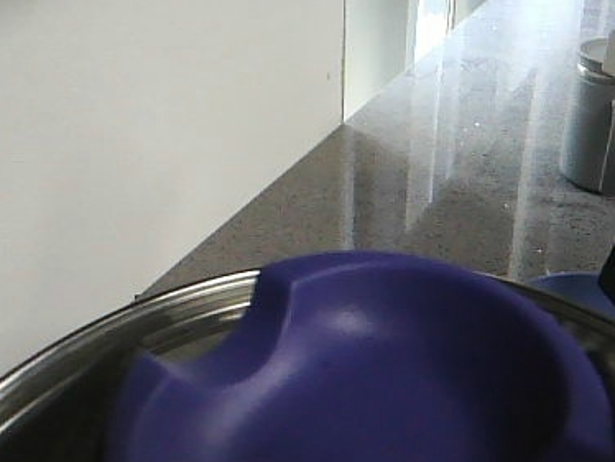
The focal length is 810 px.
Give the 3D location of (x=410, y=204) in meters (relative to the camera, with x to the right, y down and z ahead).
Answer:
(0.092, -0.024, 0.723)

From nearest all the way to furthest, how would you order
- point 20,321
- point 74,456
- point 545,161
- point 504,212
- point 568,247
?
point 74,456 → point 20,321 → point 568,247 → point 504,212 → point 545,161

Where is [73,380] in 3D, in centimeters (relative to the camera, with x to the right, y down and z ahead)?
(-4.5, 2.9, 16.4)

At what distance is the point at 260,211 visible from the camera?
0.71 metres

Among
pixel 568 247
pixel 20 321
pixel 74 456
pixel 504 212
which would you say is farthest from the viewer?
pixel 504 212

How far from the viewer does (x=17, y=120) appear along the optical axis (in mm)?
449

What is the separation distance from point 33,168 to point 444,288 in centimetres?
40.2

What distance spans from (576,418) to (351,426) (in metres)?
0.03

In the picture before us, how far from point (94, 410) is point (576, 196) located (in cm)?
70.6

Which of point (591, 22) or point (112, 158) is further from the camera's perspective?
point (591, 22)

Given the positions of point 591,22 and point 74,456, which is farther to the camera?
point 591,22

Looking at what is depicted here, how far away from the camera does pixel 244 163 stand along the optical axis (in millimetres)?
695

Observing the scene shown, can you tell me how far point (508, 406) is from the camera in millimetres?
99

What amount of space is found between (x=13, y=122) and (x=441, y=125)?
52.4cm

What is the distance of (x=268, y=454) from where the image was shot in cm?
9.5

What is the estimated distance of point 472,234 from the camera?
68.3cm

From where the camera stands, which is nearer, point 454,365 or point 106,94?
point 454,365

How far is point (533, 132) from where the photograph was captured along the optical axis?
857mm

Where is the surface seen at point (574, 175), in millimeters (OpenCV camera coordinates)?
(252, -53, 752)

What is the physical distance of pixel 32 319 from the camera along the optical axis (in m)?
0.50

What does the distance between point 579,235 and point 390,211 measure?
0.16 metres

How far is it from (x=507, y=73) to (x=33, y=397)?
933 millimetres

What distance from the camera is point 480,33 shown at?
114.8cm
